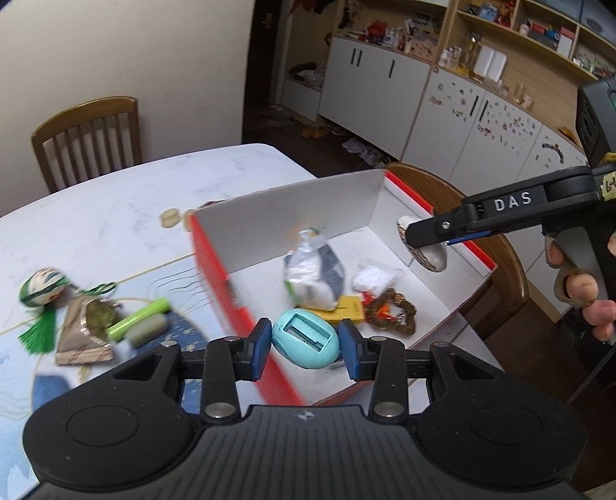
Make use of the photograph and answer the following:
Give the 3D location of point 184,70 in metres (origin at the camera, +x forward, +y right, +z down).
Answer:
(0.947, -0.504, -0.774)

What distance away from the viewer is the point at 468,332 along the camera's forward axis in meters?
0.350

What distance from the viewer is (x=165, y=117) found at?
1038 mm

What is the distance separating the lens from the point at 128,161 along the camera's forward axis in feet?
3.253

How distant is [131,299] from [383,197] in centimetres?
37.7

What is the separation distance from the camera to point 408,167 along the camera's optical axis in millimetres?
621

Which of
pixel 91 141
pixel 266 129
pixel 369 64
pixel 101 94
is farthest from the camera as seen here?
pixel 266 129

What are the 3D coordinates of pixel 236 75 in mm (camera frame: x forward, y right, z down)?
(1107, -313, -827)

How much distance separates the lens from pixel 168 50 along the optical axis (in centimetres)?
83.7

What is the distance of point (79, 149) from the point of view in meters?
0.818

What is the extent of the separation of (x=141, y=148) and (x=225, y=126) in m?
0.423

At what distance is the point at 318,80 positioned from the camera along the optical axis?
93.50 inches

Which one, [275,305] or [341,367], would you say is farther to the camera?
[275,305]

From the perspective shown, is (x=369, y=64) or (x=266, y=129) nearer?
(x=369, y=64)

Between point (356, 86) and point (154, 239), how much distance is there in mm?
2239

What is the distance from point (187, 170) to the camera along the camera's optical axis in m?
0.512

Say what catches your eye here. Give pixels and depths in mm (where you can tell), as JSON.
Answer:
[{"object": "clear bag", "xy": [314, 277]}, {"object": "brown beaded ring", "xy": [394, 314]}, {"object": "tabletop", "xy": [96, 219], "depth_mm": 386}, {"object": "red box", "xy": [227, 269]}, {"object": "green-tasselled ball", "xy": [40, 287]}, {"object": "foil pouch", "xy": [82, 334], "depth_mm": 220}]

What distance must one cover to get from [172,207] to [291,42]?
292.9 cm
